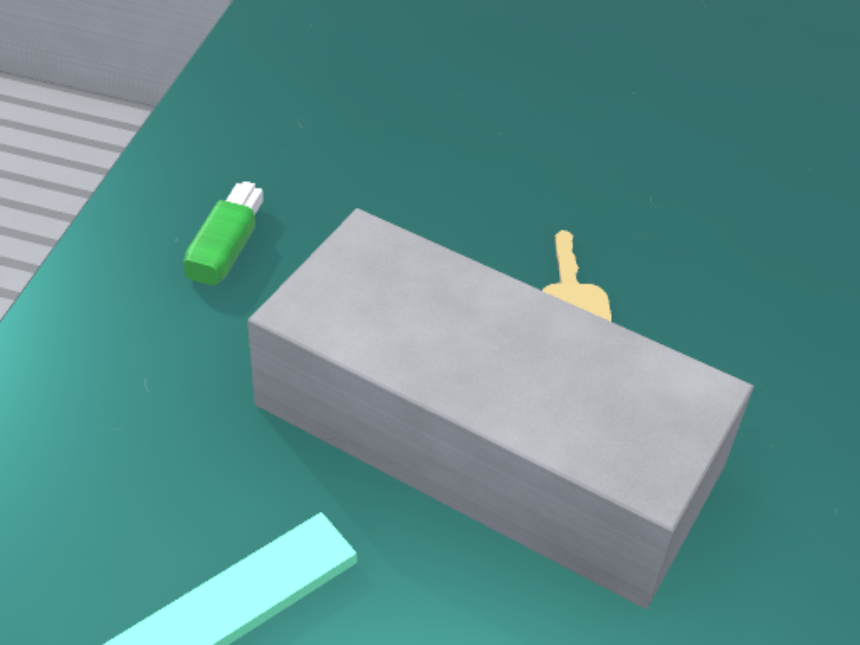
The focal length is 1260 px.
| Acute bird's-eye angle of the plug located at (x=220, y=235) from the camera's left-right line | 73 deg |
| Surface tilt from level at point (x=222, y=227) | 1 deg |
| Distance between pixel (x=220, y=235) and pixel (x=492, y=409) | 15.8 cm |
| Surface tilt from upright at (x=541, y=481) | 0 deg |
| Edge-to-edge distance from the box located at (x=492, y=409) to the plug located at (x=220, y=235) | 4.8 cm |
